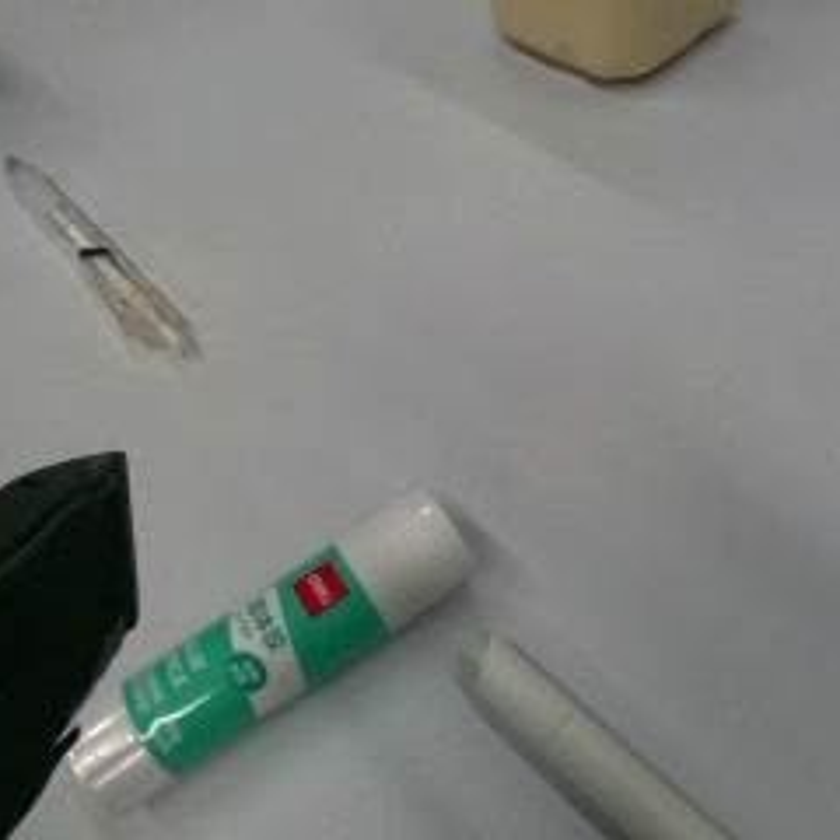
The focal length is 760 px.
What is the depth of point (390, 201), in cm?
27.8
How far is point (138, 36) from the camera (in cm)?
37.2
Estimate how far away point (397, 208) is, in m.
0.275
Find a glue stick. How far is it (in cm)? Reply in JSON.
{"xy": [274, 645], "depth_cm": 16.7}
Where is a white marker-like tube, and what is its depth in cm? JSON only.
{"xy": [568, 743], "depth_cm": 16.3}
